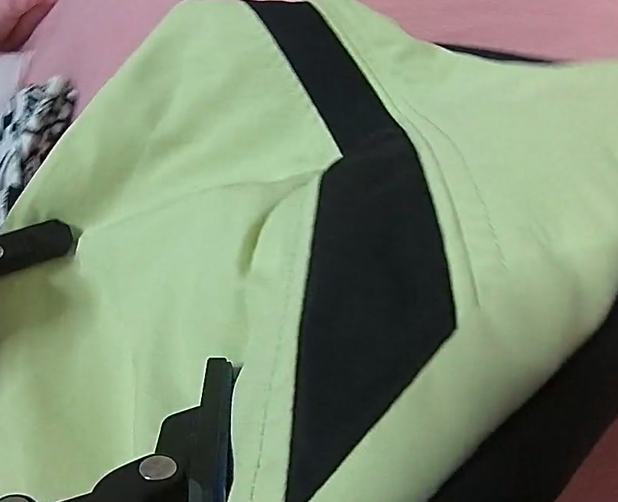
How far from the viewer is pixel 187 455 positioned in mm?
81

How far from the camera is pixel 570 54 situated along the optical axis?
0.17 metres

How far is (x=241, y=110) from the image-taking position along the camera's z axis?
0.600ft

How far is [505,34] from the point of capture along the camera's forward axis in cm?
18.7

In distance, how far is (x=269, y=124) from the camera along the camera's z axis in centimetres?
17.9

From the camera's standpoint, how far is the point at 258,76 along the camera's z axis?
182mm
